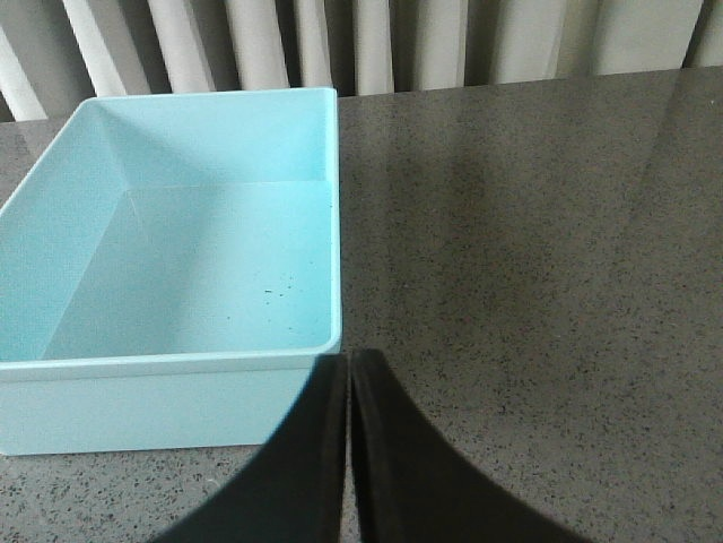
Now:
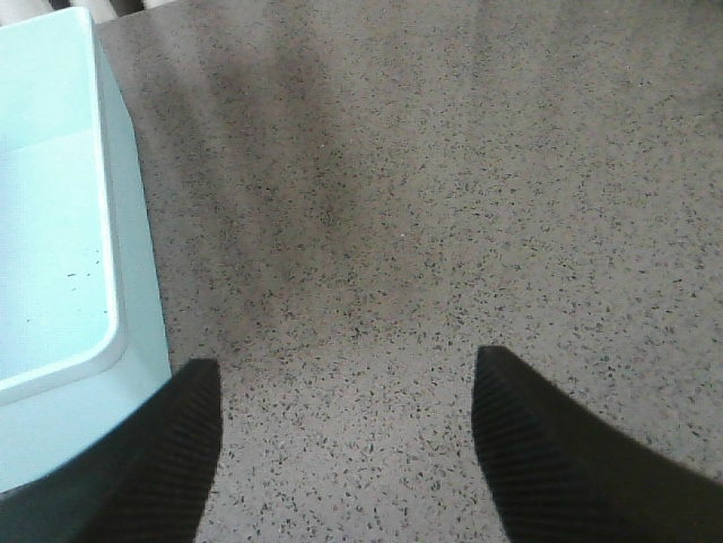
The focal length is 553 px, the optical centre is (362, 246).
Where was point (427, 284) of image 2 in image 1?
[577, 387]
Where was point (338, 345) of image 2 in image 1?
[484, 416]
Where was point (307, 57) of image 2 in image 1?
[492, 163]
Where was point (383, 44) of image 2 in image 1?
[563, 167]
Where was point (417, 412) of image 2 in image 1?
[551, 497]
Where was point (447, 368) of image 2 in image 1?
[587, 468]
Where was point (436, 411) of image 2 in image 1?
[570, 502]
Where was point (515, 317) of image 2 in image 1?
[661, 441]
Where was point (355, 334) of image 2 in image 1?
[501, 411]
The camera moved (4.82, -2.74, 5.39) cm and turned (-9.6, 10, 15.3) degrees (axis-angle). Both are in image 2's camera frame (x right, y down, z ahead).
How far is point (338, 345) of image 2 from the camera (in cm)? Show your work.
Same point in image 1: (484, 416)
Lens distortion: small
Without the rotation = (484, 416) rotated by (9.6, -10, -15.3) degrees = (410, 293)
Disparity in x = 410 - 338 = 72 px
Pixels from centre = 410 - 362 = 48 px
Depth = (focal length * move right - pixels from centre * move ahead) / disparity = (553 * 4.82 - 48 * 5.39) / 72 = (2665.46 - 258.72) / 72 = 2406.74 / 72 = 33.4 cm
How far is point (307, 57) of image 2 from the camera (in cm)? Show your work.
Same point in image 1: (492, 163)
Lens distortion: small
Without the rotation = (492, 163) rotated by (9.6, -10, -15.3) degrees = (358, 49)
Disparity in x = 358 - 307 = 51 px
Pixels from centre = 358 - 362 = -4 px
Depth = (focal length * move right - pixels from centre * move ahead) / disparity = (553 * 4.82 - (-4) * 5.39) / 51 = (2665.46 - (-21.56)) / 51 = 2687.02 / 51 = 52.7 cm
